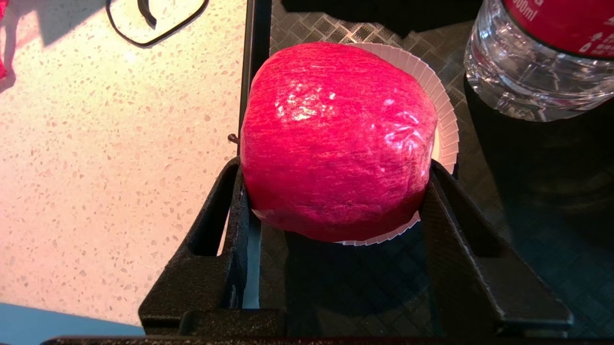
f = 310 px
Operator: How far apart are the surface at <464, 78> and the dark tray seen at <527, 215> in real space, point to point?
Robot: 0.087 m
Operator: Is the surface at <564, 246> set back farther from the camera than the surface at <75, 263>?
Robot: no
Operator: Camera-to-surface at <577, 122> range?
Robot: 0.165 m
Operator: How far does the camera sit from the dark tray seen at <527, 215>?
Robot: 0.165 m
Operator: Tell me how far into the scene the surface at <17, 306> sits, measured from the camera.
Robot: 0.224 m
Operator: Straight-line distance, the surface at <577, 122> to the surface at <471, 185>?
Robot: 0.066 m
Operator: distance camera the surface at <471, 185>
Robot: 0.173 m
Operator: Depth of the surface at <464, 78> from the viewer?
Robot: 0.185 m
